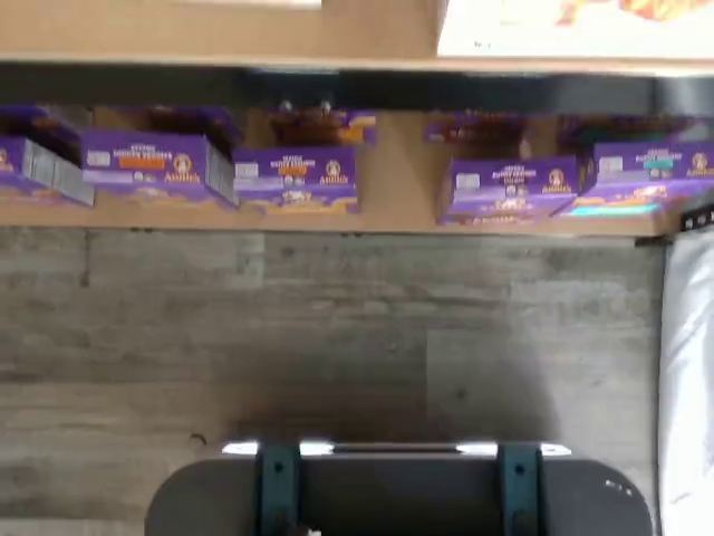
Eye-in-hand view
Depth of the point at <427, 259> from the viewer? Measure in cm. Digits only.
101.5
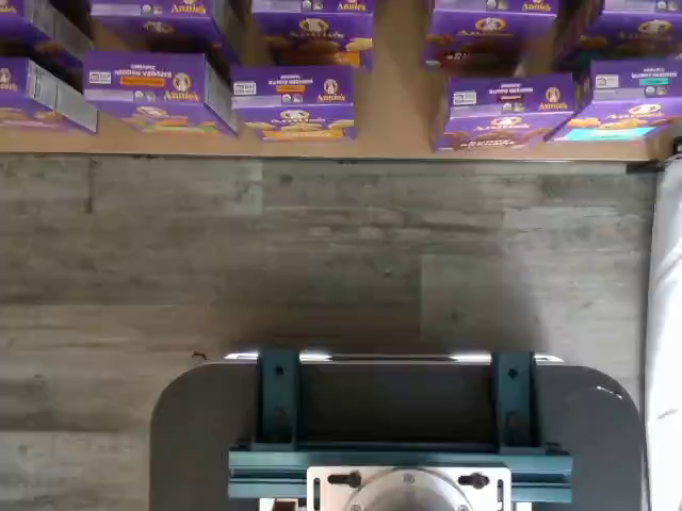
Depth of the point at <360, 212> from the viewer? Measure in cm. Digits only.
99.4
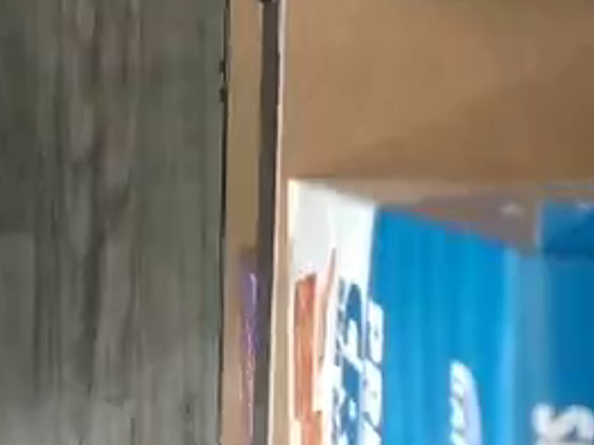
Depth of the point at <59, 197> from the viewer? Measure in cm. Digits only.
102.8
